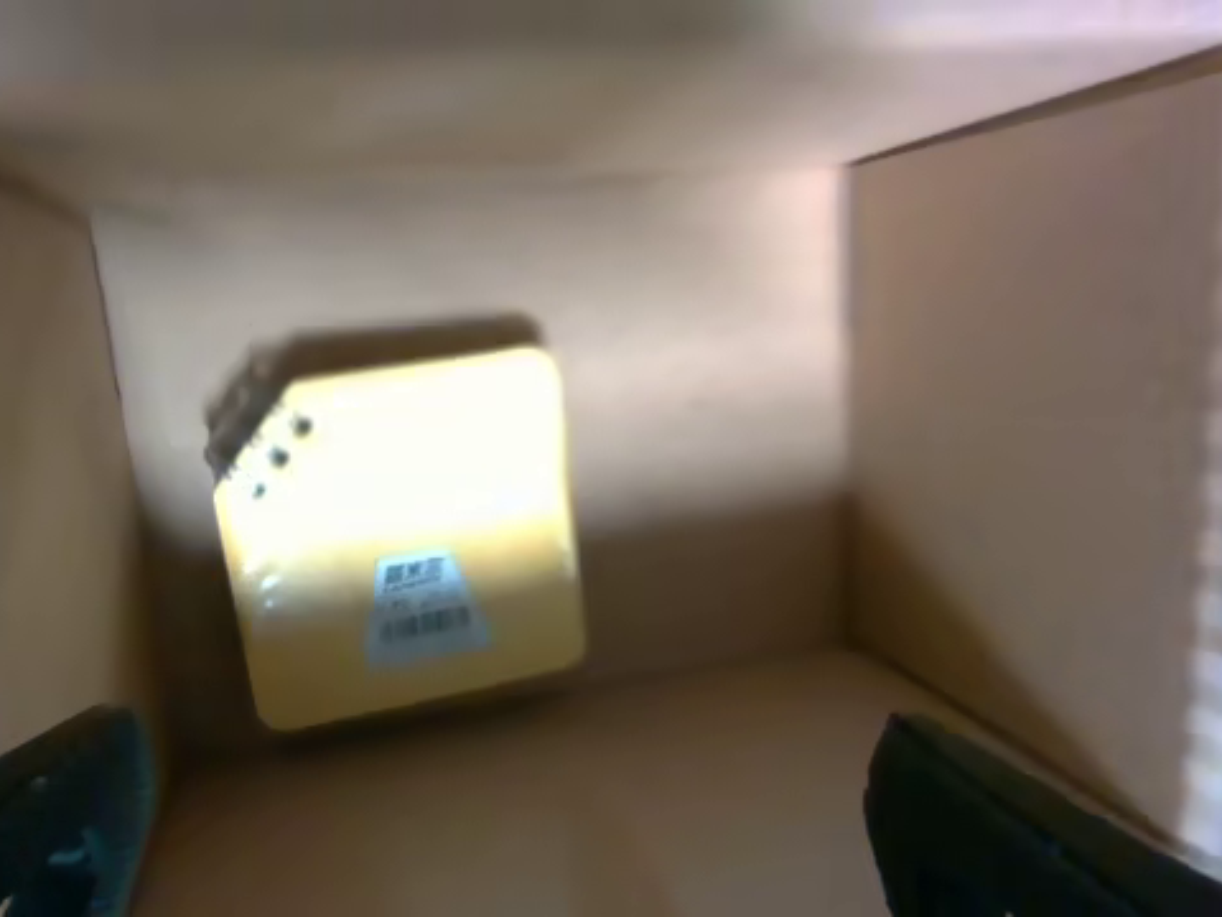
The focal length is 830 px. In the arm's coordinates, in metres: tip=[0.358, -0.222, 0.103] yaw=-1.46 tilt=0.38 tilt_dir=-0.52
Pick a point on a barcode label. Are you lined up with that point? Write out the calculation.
Barcode label: at (426, 612)
Spot straight below the gripper: (398, 542)
Error right in the image ≈ 0.006 m
Error up in the image ≈ -0.018 m
Image right, in the arm's axes = (cos(yaw), sin(yaw)) = (cos(-1.46), sin(-1.46)) = (0.111, -0.994)
Image up, in the arm's axes = (-sin(yaw), cos(yaw)) = (0.994, 0.111)
Move = error right × image right + error up × image up = 0.006 × (0.111, -0.994) + (-0.018) × (0.994, 0.111) = (-0.017, -0.008) m
Goal = tip + move = (0.358, -0.222) + (-0.017, -0.008) = (0.341, -0.230) m
Length of the move = √((-0.017)² + (-0.008)²) = 0.019 m
Lined up (within 0.02 m)? 0.019 < 0.02, so yes
